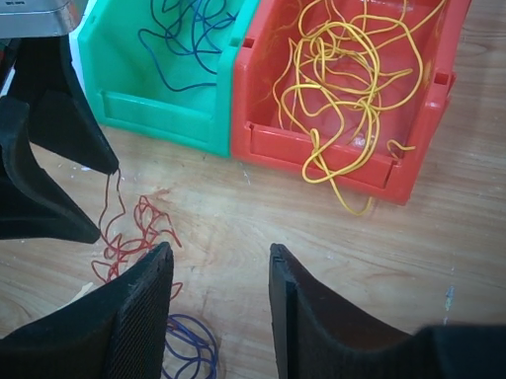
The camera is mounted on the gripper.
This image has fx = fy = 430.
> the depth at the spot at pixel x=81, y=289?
About 12.5 inches.
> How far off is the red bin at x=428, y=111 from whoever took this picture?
About 9.0 inches.
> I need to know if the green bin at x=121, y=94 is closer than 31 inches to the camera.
Yes.
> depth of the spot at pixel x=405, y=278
About 10.8 inches.
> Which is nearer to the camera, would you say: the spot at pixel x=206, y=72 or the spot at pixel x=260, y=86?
The spot at pixel x=260, y=86.
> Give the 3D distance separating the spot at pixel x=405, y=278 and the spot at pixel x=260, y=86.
About 6.1 inches.
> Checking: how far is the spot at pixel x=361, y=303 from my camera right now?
About 10.8 inches.
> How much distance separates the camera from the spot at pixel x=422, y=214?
About 11.2 inches.
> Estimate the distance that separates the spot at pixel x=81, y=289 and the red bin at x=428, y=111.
About 10.6 inches.
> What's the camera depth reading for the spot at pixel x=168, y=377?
About 11.1 inches.
